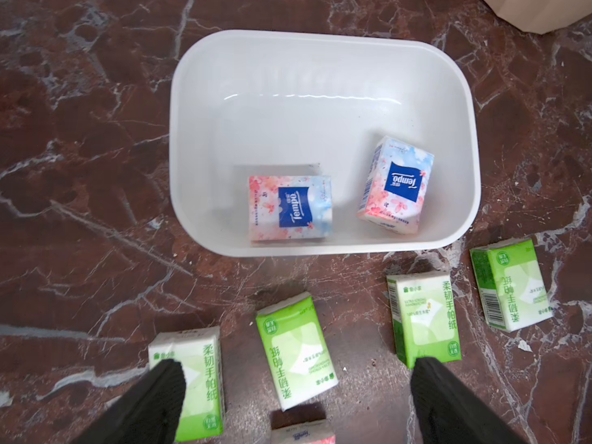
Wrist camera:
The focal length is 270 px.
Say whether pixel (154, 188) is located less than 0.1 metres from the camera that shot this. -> no
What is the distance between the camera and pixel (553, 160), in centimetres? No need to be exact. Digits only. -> 31
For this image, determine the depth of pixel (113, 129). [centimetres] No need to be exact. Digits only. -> 26
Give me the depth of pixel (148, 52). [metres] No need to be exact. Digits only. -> 0.27
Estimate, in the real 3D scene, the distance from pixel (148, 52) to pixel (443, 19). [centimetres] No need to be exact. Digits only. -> 32
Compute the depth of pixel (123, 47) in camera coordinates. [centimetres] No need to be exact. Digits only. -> 26
